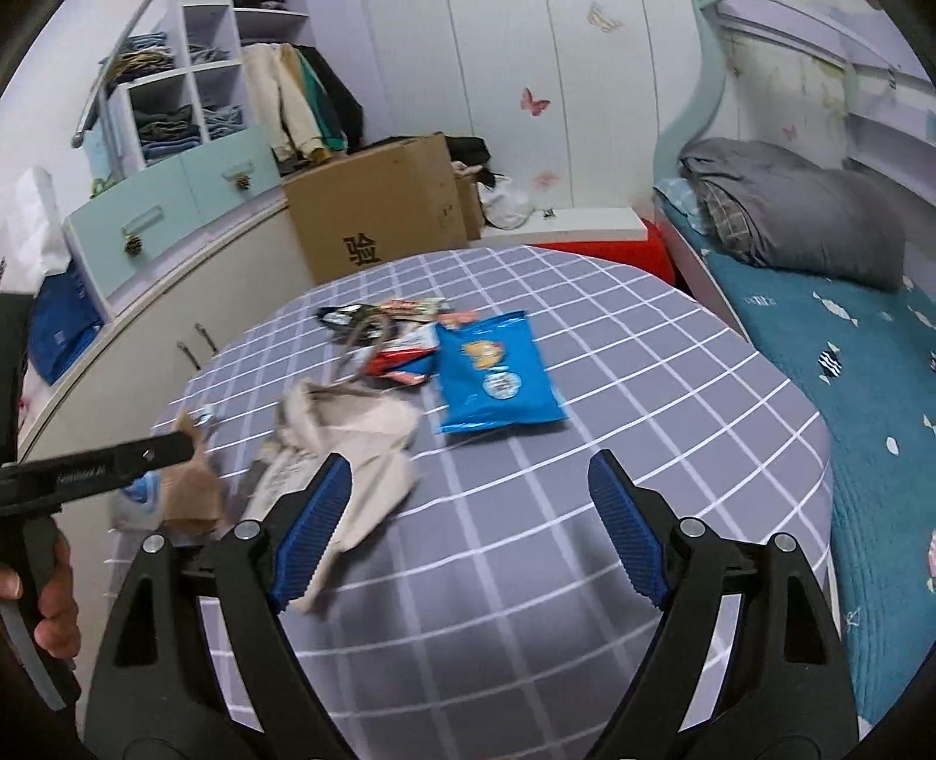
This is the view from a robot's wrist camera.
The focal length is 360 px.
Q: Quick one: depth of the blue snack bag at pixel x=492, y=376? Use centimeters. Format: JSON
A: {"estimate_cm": 21.2}
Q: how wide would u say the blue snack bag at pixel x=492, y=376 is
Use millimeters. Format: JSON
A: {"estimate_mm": 66}
